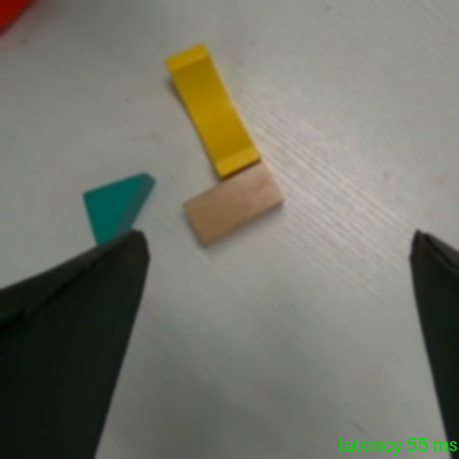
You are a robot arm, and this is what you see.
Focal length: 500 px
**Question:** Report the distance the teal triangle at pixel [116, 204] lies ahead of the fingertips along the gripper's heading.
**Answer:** 7.7 cm

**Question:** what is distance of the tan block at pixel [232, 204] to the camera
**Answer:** 26.6 cm

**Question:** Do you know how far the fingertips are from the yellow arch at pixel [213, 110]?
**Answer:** 15.4 cm

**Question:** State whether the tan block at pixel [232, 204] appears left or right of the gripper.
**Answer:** left

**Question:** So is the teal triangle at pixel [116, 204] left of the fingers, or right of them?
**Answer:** left

